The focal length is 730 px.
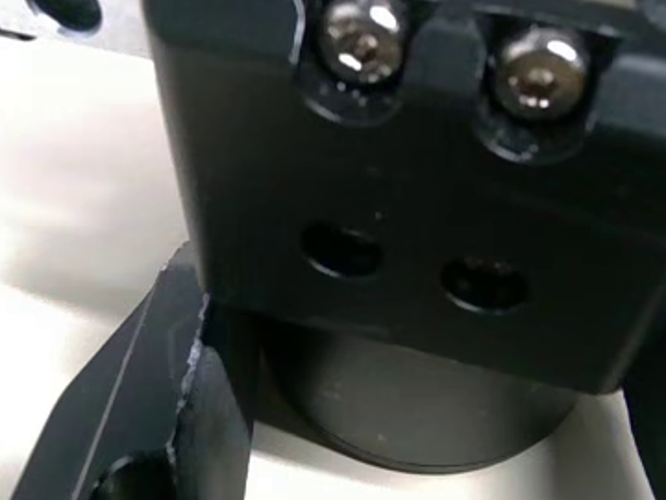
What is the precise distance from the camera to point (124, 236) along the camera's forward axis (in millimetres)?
109

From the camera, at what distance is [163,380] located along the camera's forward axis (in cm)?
6.4

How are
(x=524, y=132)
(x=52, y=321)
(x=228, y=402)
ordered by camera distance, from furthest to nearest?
(x=52, y=321)
(x=228, y=402)
(x=524, y=132)

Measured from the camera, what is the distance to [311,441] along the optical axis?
9.4 cm

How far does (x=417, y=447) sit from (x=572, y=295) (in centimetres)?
3.4

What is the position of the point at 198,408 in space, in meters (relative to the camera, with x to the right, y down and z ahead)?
(-0.012, 0.013, 0.064)

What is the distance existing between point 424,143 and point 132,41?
2.8 cm

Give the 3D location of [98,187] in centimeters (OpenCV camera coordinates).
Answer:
(-3.6, -1.0, 11.3)

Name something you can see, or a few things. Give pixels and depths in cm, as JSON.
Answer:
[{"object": "black block", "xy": [450, 162], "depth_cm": 5.1}]

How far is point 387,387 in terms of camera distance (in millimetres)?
78

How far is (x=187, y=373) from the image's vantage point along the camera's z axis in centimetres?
6.5

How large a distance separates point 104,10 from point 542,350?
4.7 centimetres

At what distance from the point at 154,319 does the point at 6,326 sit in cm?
4.0

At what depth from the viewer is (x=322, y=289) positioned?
2.45 inches

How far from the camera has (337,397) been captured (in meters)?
0.081

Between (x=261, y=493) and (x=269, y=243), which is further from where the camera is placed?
(x=261, y=493)

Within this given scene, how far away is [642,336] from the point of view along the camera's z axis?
0.191 ft
